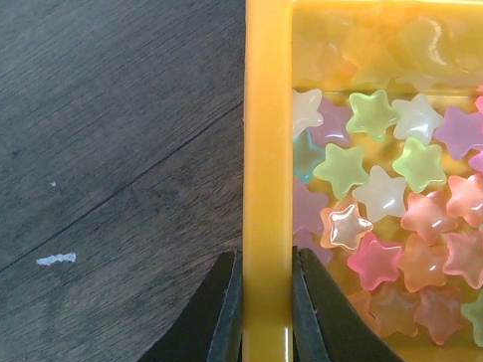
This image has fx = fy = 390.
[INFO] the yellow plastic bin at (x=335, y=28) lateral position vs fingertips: right: 0.017 m
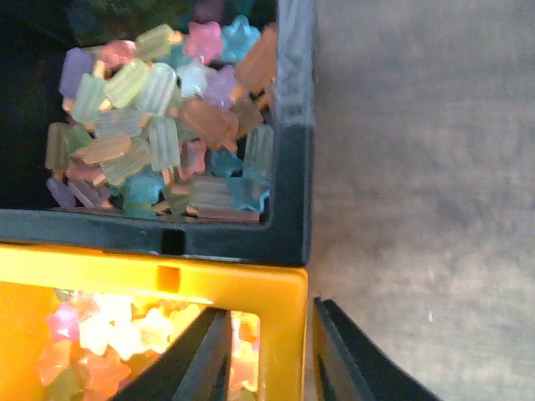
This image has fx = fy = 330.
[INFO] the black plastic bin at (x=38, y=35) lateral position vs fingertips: left: 0.130 m
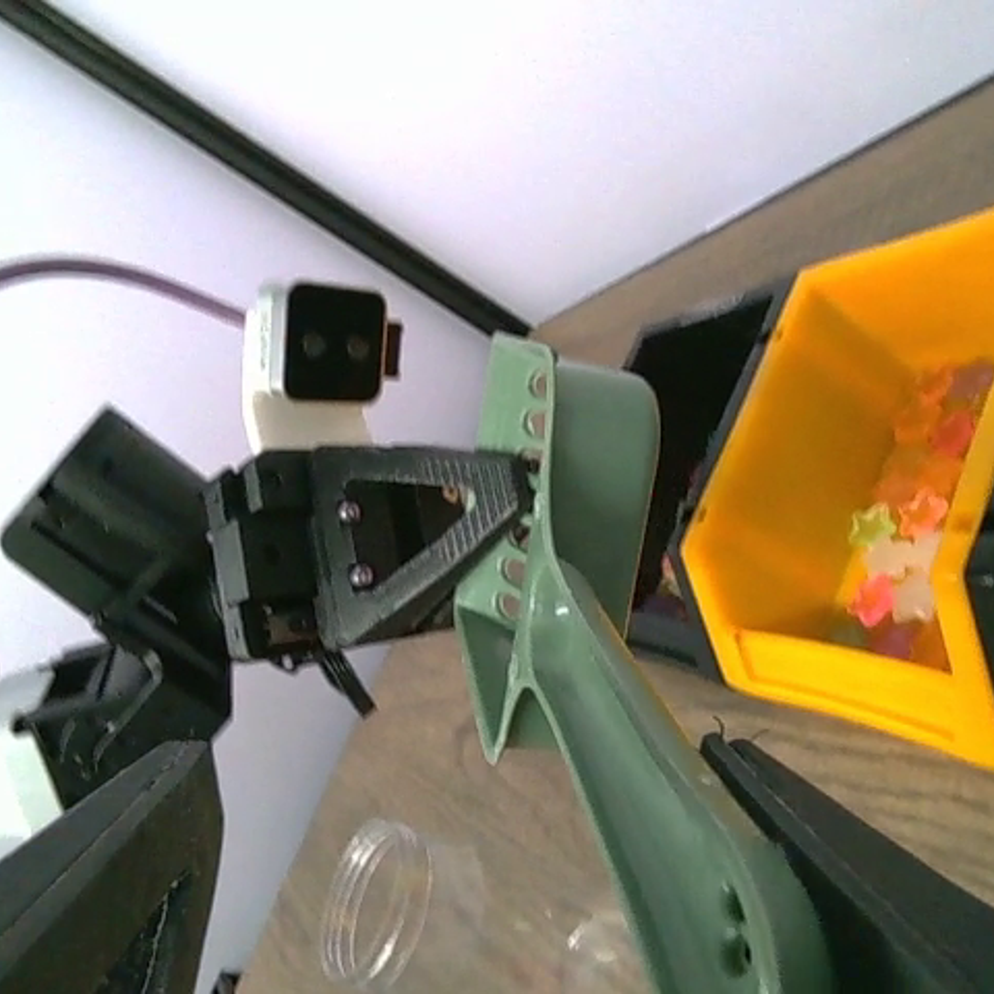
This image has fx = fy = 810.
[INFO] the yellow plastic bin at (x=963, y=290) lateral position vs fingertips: right: 0.196 m
